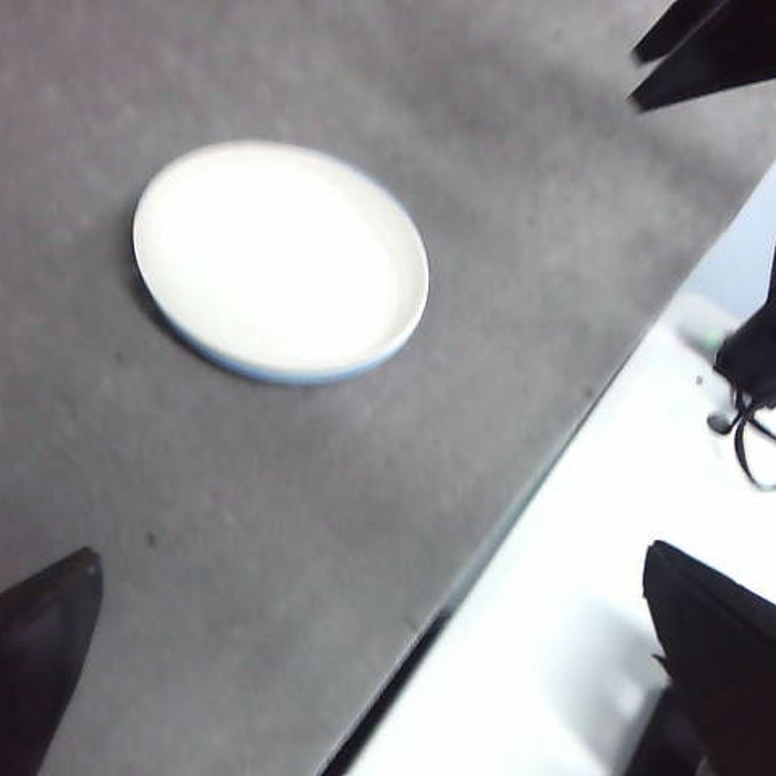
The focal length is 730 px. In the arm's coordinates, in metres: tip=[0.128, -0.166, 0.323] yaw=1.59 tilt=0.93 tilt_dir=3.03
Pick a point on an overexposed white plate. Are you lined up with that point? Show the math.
Overexposed white plate: at (278, 261)
Spot straight below the gripper: (276, 761)
Gap right in the picture ≈ -0.022 m
Gap up in the picture ≈ 0.318 m
Picture right, in the arm's axes = (cos(yaw), sin(yaw)) = (cos(1.59), sin(1.59)) = (-0.019, 1.000)
Picture up, in the arm's axes = (-sin(yaw), cos(yaw)) = (-1.000, -0.019)
Move = gap right · picture right + gap up · picture up = -0.022 · (-0.019, 1.000) + 0.318 · (-1.000, -0.019) = (-0.318, -0.028) m
Target = tip + move = (0.128, -0.166) + (-0.318, -0.028) = (-0.190, -0.194) m
Distance to move = √((-0.318)² + (-0.028)²) = 0.319 m
Lined up (within 0.02 m)? 0.319 ≥ 0.02, so no
